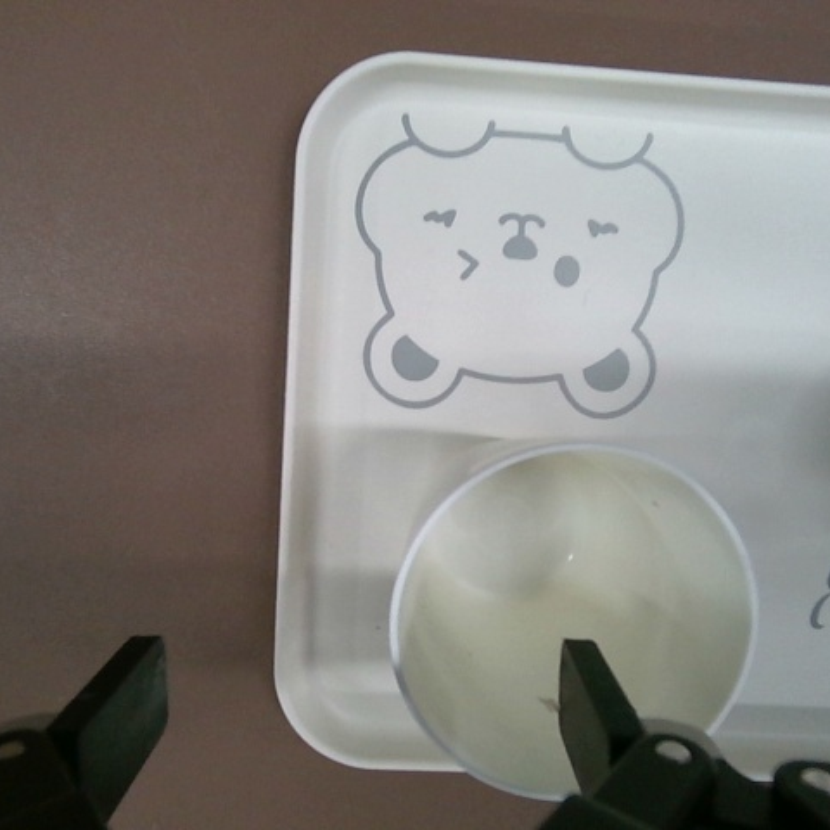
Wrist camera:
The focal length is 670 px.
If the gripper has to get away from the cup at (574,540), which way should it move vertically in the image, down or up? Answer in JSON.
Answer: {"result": "down"}
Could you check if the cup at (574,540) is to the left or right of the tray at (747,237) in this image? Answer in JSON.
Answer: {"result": "left"}
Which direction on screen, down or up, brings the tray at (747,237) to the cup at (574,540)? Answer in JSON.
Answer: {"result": "down"}
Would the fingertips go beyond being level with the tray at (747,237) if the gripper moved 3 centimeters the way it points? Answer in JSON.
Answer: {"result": false}
